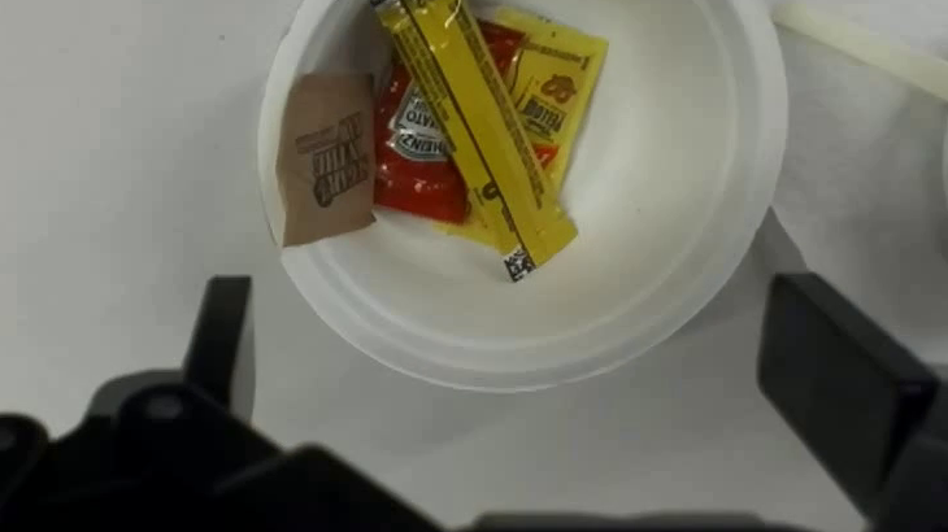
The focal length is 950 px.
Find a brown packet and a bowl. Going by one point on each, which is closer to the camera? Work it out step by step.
Brown packet: at (325, 162), depth ≈ 28.0 cm
Bowl: at (672, 140), depth ≈ 31.0 cm
Comparison: 28.0 < 31.0
Answer: brown packet
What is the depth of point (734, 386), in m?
0.364
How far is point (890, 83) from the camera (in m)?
0.331
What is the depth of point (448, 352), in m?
0.281
